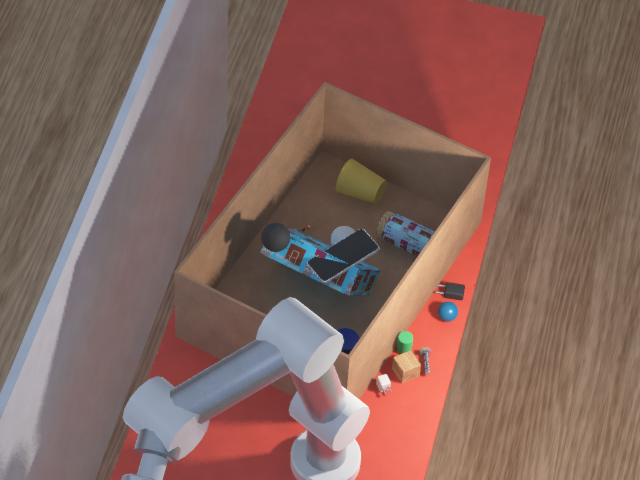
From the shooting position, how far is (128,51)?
230.06 inches

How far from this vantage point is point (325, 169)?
15.578 feet

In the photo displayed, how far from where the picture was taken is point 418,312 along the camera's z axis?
451.5 centimetres

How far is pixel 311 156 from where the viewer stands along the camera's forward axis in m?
4.733

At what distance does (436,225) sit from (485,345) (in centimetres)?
70.4

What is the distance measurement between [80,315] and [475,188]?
862 millimetres

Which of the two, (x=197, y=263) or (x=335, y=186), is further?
(x=335, y=186)

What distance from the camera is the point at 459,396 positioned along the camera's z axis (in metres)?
5.191

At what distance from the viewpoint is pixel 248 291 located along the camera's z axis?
4.533 metres

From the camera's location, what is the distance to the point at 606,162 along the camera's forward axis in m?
5.668

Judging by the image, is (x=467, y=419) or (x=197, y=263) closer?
(x=197, y=263)

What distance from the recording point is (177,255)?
5398 mm

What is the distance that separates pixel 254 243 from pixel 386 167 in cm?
34.0

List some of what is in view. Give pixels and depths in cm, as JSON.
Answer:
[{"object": "block", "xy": [406, 366], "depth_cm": 438.4}, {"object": "cylinder", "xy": [404, 342], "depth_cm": 441.5}]

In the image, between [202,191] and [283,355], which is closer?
[283,355]

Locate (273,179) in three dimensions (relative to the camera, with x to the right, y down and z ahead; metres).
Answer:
(-0.098, -0.128, 4.569)

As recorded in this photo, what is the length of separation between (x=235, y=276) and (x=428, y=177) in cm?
47.2

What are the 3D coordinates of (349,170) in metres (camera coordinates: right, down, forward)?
(0.063, -0.149, 4.649)
